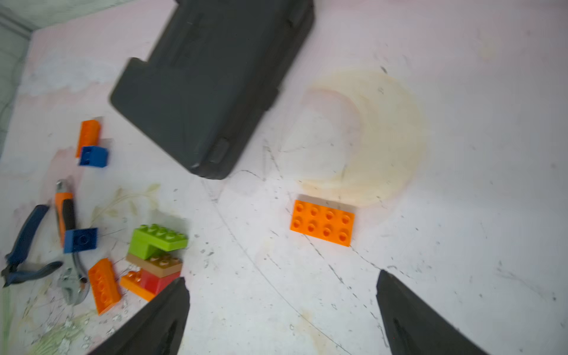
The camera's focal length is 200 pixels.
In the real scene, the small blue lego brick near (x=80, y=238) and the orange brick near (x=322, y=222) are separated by 37 centimetres, point to point.
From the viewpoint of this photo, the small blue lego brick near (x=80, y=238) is 30 centimetres away.
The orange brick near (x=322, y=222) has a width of 3 centimetres.
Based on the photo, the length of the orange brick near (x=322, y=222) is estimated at 6 centimetres.
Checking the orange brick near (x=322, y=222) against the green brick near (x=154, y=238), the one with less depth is the orange brick.
